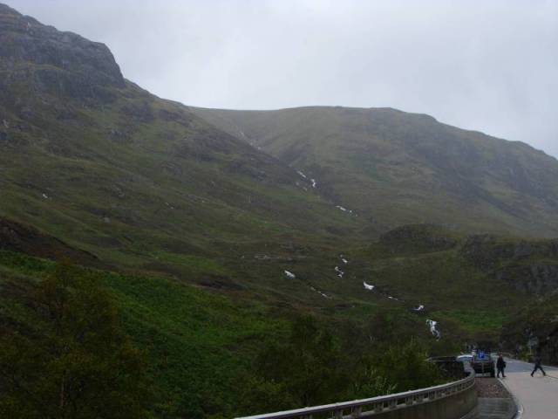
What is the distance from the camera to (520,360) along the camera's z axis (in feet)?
220

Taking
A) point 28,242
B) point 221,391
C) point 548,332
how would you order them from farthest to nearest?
point 548,332
point 28,242
point 221,391

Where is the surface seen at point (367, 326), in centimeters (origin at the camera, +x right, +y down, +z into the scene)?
(895, 1186, 6475)

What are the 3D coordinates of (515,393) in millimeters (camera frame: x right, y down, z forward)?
(11350, 8800, 30703)

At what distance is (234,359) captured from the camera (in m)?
43.9

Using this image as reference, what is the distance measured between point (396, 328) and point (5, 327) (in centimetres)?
4677

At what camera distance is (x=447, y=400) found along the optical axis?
62.4 ft

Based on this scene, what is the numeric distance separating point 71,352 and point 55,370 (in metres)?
0.71

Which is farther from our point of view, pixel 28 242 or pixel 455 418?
pixel 28 242

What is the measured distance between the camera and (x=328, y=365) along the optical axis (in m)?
32.2

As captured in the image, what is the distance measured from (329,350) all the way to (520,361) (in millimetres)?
39131

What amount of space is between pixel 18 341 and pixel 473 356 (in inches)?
1438

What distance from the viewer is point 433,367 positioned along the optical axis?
35.0 metres

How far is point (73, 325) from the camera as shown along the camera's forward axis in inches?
835

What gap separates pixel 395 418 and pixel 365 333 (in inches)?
1969

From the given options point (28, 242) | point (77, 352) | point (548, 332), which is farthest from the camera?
point (548, 332)

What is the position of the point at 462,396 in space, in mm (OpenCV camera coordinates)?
(6270, 6389, 21875)

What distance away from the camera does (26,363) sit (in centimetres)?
1941

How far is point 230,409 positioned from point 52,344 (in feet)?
46.2

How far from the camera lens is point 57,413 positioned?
19062 mm

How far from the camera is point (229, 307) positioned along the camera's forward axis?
61156 mm

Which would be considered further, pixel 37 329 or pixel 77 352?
pixel 37 329

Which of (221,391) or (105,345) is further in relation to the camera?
(221,391)
